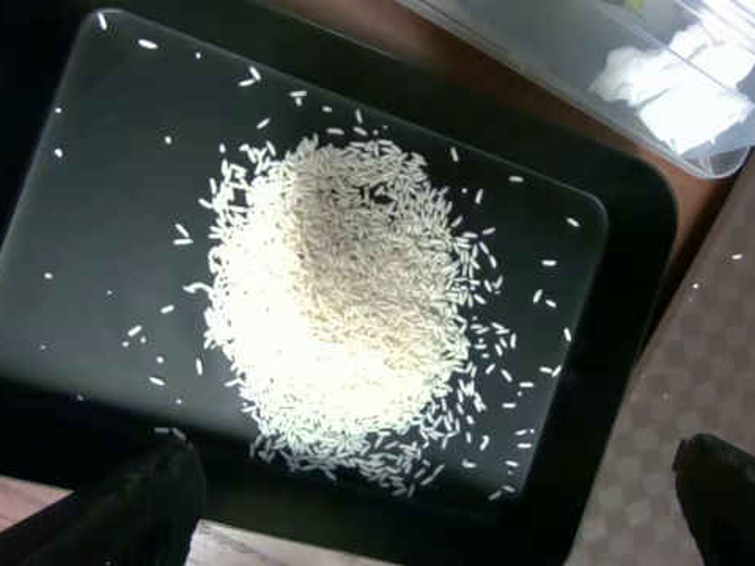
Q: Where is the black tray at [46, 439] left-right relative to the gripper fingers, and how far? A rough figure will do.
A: It's 16 cm left.
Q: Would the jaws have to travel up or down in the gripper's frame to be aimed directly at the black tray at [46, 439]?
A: You'd move down.
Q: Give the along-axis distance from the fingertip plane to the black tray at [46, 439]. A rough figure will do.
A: Roughly 8 cm ahead of the tips.
